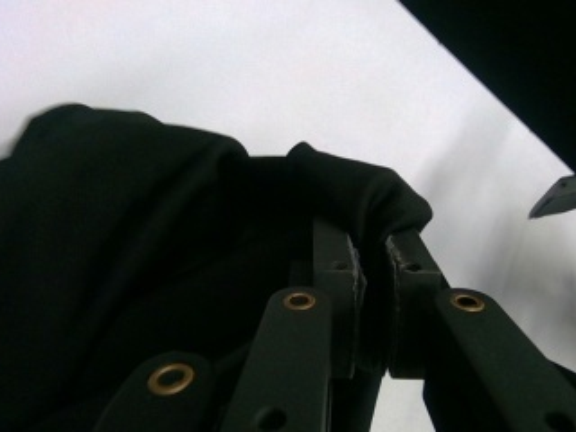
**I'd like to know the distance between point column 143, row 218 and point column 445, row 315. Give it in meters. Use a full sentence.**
The distance from point column 143, row 218 to point column 445, row 315 is 0.142 m.

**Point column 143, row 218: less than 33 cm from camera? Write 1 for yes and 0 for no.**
1

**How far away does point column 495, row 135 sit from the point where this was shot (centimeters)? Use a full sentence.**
In this image, the depth of point column 495, row 135 is roughly 32.7 cm.

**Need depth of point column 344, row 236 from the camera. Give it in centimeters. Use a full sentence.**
The range from the camera to point column 344, row 236 is 9.7 cm.

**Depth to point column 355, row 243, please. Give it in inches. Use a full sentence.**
From the lens, point column 355, row 243 is about 3.8 in away.

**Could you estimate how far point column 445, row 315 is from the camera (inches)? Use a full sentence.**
Measured from the camera, point column 445, row 315 is 2.7 in away.

